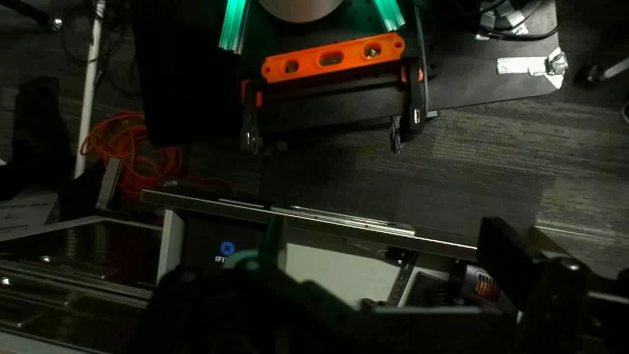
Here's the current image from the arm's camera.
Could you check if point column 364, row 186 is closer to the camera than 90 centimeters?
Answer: Nope.
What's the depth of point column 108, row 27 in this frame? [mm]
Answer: I'd say 1434 millimeters.
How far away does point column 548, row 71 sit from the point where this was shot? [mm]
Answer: Estimated at 463 millimeters.
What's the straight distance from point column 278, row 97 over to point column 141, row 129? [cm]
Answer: They're about 109.4 centimeters apart.
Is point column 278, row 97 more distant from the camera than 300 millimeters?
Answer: Yep.
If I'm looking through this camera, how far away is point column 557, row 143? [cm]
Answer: Close to 121.1 centimeters.
